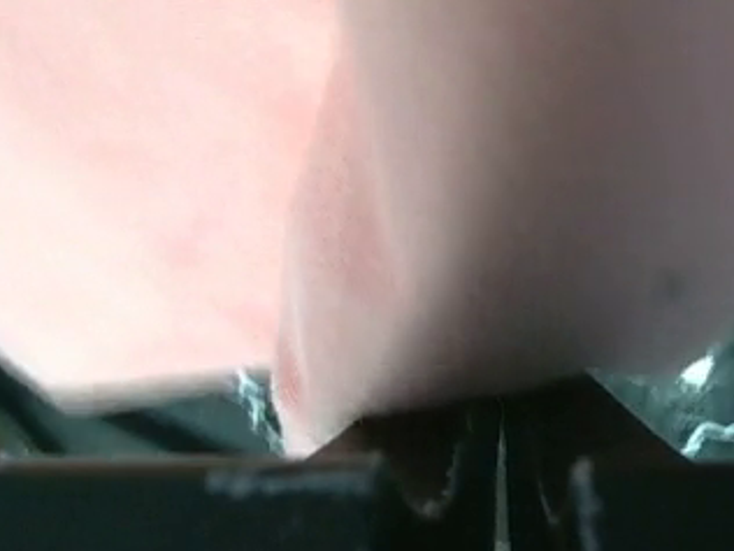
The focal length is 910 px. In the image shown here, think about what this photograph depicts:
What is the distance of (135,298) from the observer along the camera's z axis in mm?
172

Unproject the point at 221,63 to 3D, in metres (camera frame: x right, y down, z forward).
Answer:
(-0.019, -0.028, 0.123)

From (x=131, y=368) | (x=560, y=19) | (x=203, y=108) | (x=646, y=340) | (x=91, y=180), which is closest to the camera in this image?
(x=560, y=19)

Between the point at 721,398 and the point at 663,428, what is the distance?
1.7cm

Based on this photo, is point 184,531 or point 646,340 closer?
point 184,531

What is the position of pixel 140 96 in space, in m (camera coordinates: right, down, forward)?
(-0.032, -0.026, 0.135)

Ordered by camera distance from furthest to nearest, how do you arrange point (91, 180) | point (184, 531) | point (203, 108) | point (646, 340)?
point (91, 180), point (203, 108), point (646, 340), point (184, 531)

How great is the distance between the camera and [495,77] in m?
0.082

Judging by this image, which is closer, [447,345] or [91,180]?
[447,345]

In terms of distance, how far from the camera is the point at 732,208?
0.088 metres

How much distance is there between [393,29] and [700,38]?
29 mm

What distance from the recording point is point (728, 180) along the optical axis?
86mm

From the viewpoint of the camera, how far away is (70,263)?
0.175 m

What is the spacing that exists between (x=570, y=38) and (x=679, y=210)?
2.1 cm

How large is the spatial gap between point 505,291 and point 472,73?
0.023 meters

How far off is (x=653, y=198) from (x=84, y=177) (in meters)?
0.101

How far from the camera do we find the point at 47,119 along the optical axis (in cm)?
15.0

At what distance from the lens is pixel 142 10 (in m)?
0.124

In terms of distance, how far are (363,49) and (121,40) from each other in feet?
0.174

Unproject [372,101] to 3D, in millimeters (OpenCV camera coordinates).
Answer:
(1, -17, 91)

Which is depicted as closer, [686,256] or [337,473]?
[337,473]

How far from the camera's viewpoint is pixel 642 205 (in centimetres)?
8.6

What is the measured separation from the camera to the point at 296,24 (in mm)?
112
